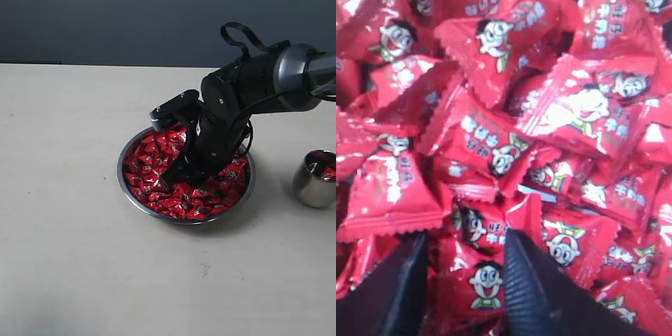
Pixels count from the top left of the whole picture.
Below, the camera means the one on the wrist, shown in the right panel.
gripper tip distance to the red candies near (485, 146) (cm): 3.7
